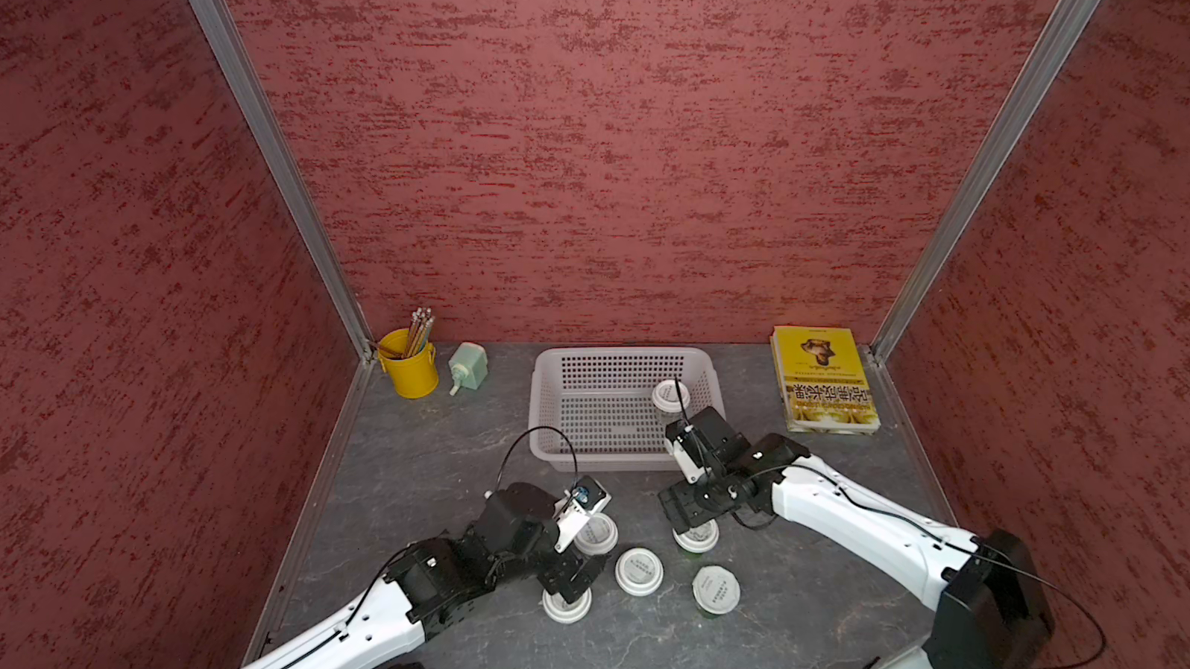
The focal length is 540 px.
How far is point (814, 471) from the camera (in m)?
0.57
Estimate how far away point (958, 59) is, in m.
0.81
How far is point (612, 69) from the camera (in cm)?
81.3
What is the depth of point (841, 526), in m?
0.53
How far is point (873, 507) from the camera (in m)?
0.51
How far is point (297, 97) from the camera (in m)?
0.85
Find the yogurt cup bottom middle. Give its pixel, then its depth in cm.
(639, 571), 83.7 cm
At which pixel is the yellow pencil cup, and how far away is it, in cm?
(414, 376), 110.1 cm
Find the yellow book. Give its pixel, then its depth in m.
(822, 375), 1.145 m
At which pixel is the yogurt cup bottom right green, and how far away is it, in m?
(716, 588), 0.822 m
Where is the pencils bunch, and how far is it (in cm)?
(420, 323), 103.6 cm
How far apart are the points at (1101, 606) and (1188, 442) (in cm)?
25.3
